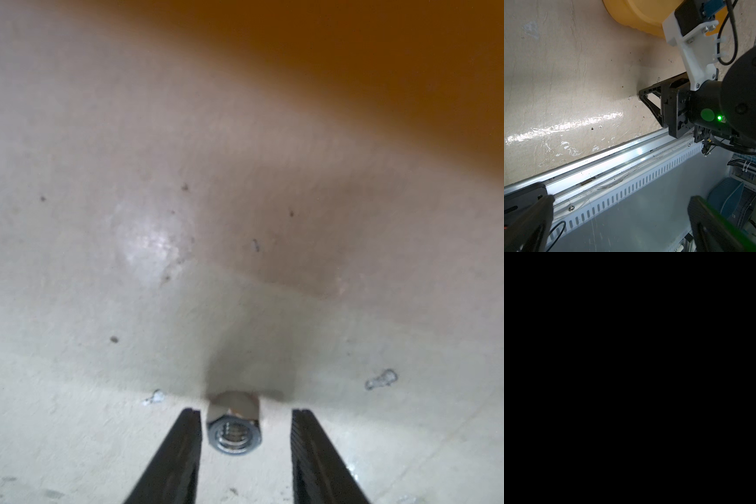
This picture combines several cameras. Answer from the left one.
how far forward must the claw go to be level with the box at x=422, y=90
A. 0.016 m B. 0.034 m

A.

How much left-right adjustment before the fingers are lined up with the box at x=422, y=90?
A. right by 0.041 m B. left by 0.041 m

A.

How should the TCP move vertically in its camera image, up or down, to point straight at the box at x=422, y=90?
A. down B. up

B.

